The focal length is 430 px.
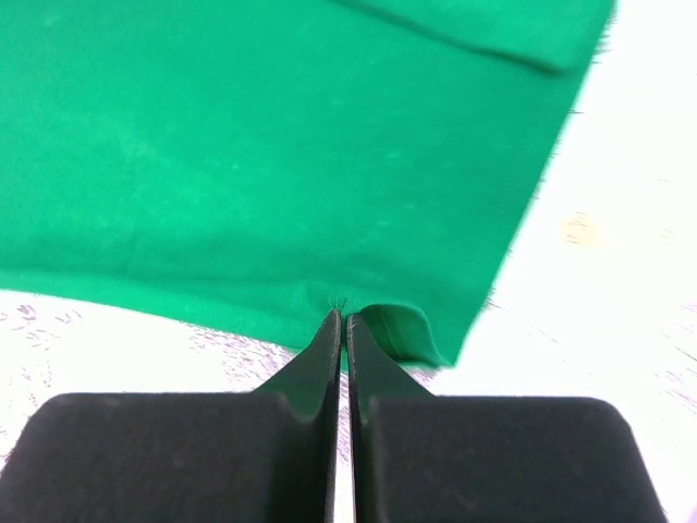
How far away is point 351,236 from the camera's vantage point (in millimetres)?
245

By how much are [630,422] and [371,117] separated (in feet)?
0.73

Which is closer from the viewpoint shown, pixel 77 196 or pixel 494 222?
pixel 494 222

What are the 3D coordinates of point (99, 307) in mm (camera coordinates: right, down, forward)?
(-157, 26, 267)

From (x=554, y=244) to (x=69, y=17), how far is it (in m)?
0.32

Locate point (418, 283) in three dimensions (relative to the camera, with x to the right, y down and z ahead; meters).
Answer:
(0.039, 0.010, 0.240)

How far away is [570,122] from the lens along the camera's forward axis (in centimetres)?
23.0

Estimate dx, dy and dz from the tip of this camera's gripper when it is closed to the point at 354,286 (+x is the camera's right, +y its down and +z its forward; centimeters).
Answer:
(0.5, -0.8, 9.3)

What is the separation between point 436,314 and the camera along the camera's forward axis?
239 millimetres

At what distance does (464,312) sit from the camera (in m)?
0.24

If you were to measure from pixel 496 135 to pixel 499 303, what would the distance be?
0.303 feet

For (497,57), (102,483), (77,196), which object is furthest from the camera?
(77,196)

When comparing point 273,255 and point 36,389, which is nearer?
point 273,255

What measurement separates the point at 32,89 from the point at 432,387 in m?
0.30

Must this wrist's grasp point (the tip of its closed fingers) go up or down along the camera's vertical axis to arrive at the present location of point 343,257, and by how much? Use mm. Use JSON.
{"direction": "up", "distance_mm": 24}

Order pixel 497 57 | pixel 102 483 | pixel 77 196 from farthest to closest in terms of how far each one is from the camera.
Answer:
pixel 77 196, pixel 497 57, pixel 102 483

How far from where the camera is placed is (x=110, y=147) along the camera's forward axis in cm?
26.0

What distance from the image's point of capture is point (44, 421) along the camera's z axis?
0.03m

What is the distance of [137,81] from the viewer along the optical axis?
0.841ft

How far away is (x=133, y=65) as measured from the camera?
0.841 ft

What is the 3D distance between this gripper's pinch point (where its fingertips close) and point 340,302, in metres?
0.09

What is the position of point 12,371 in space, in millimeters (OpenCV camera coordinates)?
(-220, 68, 276)

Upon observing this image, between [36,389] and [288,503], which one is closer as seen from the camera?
[288,503]

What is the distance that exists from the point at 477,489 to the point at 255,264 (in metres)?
0.23

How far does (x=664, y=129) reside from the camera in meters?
0.23

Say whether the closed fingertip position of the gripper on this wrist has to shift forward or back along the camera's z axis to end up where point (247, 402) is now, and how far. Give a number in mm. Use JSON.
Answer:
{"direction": "back", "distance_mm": 116}

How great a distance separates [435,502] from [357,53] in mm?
251
